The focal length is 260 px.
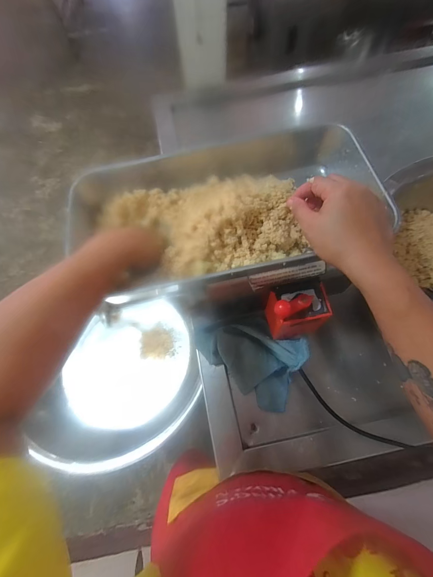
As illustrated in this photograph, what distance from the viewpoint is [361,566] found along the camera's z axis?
0.621 ft

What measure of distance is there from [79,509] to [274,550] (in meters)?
1.31

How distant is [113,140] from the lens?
81.15 inches

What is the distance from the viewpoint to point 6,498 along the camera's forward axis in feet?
0.48

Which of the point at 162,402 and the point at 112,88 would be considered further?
the point at 112,88

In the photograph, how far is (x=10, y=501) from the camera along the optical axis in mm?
147

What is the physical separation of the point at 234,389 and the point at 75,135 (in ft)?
7.73

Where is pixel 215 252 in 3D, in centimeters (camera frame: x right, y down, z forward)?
(-0.2, -4.4, 32.1)

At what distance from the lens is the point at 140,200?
39.6 cm

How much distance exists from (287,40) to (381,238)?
6.046 feet

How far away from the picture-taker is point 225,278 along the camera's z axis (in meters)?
0.38

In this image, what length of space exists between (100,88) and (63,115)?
15.64 inches

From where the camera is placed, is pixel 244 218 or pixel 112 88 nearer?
pixel 244 218

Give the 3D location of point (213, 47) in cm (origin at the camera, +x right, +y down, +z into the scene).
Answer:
(-2.1, -147.8, 161.0)

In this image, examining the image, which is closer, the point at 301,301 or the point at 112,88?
the point at 301,301

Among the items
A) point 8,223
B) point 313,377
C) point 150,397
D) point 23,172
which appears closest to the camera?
point 313,377

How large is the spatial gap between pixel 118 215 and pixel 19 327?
23.6 cm

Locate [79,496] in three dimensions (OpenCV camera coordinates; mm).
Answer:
(-570, 867, 1094)

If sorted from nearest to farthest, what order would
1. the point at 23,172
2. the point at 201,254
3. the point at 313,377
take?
the point at 201,254 → the point at 313,377 → the point at 23,172

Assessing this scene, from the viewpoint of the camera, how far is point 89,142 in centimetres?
203.7

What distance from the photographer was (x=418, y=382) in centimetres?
24.1

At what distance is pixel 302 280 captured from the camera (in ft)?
1.30

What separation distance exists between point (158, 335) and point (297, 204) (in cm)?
68.9
